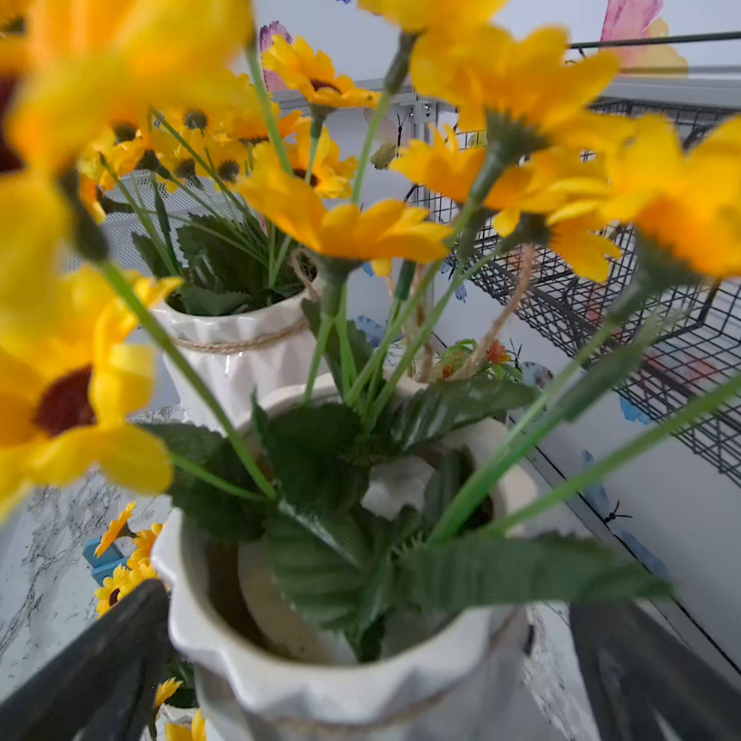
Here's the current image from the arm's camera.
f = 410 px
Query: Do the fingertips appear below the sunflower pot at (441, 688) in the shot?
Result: no
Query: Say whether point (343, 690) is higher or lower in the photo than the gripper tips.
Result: lower
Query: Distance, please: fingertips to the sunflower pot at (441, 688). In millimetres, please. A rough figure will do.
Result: 26 mm
